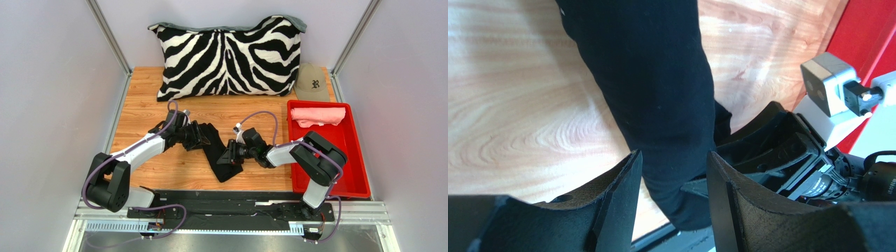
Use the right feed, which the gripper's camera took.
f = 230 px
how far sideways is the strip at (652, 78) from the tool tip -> Left: 1.3 cm
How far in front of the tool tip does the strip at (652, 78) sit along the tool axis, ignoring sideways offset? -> Roughly 3.3 cm
